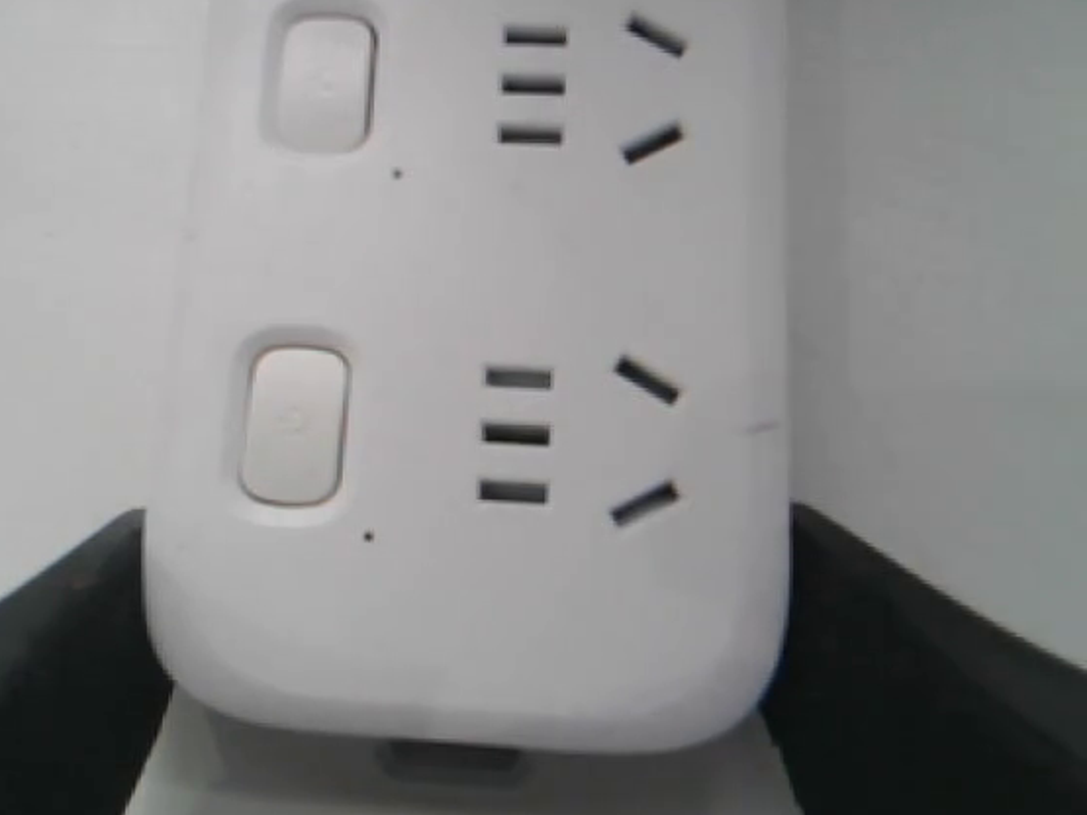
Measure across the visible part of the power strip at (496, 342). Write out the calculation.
Real size ≈ 6.5 cm
Endpoints: (179, 342), (786, 342)
Apparent size = 786 − 179 = 607 px
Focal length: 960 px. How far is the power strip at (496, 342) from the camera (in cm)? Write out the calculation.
Distance from the camera = focal length × real size ÷ apparent size = 960 × 6.5 ÷ 607 = 10.3 cm
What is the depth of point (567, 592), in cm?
9.6
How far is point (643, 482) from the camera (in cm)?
9.8
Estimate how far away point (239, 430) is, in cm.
10.2
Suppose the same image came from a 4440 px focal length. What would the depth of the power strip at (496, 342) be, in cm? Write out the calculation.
Distance from the camera = focal length × real size ÷ apparent size = 4440 × 6.5 ÷ 607 = 47.5 cm
